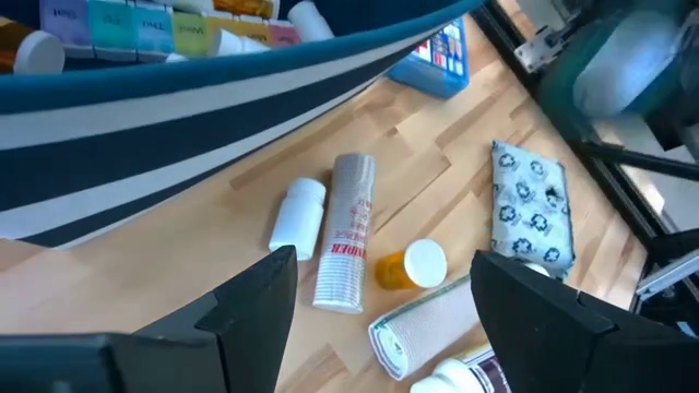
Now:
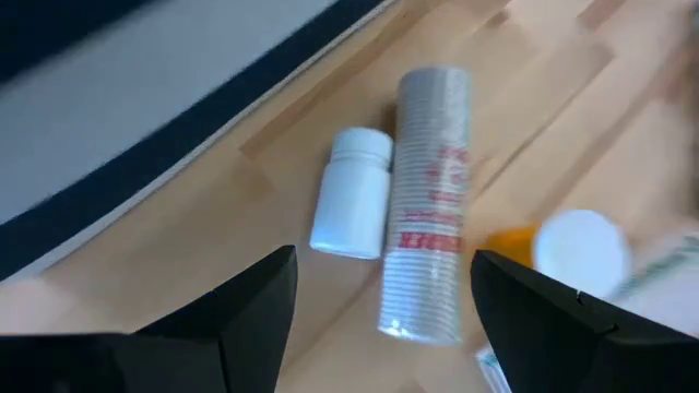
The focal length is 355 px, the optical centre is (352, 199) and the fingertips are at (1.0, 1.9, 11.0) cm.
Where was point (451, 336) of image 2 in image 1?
[358, 305]
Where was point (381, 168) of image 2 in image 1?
[319, 205]
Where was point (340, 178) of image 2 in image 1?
[295, 207]
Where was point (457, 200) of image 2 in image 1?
[365, 229]
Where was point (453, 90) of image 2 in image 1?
[367, 168]
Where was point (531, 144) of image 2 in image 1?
[406, 207]
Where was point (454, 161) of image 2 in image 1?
[365, 207]
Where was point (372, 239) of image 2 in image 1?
[310, 246]
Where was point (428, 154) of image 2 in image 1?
[351, 201]
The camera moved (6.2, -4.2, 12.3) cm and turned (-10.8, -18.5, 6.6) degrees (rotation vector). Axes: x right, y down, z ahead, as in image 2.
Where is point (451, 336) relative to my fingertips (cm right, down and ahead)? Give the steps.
Same point in image 1: (358, 305)
Lens distortion: small
With the camera's turn undone = (358, 305) rotated by (10.8, 18.5, -6.6) degrees = (484, 231)
Parallax in y = 231 - 336 = -105 px
Pixels from centre = 231 - 199 = 32 px
Depth = (focal length · move down - pixels from centre · move ahead) / parallax = (355 · (-4.2) - 32 · 12.3) / (-105) = (-1491 - 393.6) / (-105) = -1884.6 / (-105) = 17.9 cm
Right of the camera = (x - centre x) · depth / focal length = (451 - 352) · 17.9 / 355 = 5.0 cm
Down from the camera = (y - centre y) · depth / focal length = (336 - 199) · 17.9 / 355 = 6.9 cm
Offset = (right, down, depth) - fingertips = (5.0, 6.9, 17.9) - (1.0, 1.9, 11.0) = (4.0, 5.0, 6.9) cm
If I closed now, would that point be between the fingertips? no
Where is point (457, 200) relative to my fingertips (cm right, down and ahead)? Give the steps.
Same point in image 1: (365, 229)
Lens distortion: small
With the camera's turn undone = (365, 229) rotated by (10.8, 18.5, -6.6) degrees = (485, 152)
Parallax in y = 152 - 200 = -48 px
Pixels from centre = 152 - 199 = -47 px
Depth = (focal length · move down - pixels from centre · move ahead) / parallax = (355 · (-4.2) - (-47) · 12.3) / (-48) = (-1491 - (-578.1)) / (-48) = -912.9 / (-48) = 19.0 cm
Right of the camera = (x - centre x) · depth / focal length = (457 - 352) · 19.0 / 355 = 5.6 cm
Down from the camera = (y - centre y) · depth / focal length = (200 - 199) · 19.0 / 355 = 0.1 cm
Offset = (right, down, depth) - fingertips = (5.6, 0.1, 19.0) - (1.0, 1.9, 11.0) = (4.6, -1.8, 8.0) cm
If I closed now, would that point be between the fingertips? no
